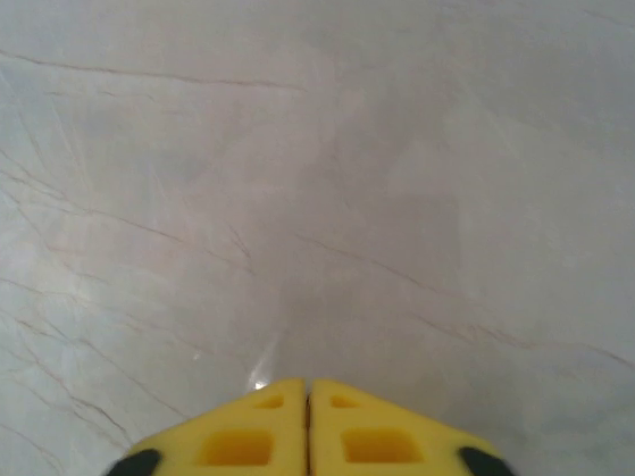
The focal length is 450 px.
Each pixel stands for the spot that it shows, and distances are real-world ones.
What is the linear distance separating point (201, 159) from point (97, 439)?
7.5 cm

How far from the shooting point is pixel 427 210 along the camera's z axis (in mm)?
99

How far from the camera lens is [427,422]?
72 mm

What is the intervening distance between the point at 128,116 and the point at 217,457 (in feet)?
0.272

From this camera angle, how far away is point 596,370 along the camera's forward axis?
0.093 m

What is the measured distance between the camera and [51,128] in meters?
0.114

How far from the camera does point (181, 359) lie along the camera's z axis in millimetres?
107

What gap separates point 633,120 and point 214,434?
100mm

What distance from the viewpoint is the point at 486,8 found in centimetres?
9.7

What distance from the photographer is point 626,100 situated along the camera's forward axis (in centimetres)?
9.3

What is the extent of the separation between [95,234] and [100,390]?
0.039m

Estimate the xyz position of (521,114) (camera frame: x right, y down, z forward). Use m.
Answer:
(0.043, -0.026, 0.096)

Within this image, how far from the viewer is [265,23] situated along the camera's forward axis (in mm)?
105

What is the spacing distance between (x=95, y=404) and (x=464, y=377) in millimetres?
90

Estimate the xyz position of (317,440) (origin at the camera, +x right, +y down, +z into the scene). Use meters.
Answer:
(0.000, 0.030, 0.066)

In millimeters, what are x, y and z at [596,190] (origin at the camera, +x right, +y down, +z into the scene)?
(58, -10, 93)

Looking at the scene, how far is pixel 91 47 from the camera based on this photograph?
112 mm

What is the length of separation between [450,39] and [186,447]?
3.73 inches
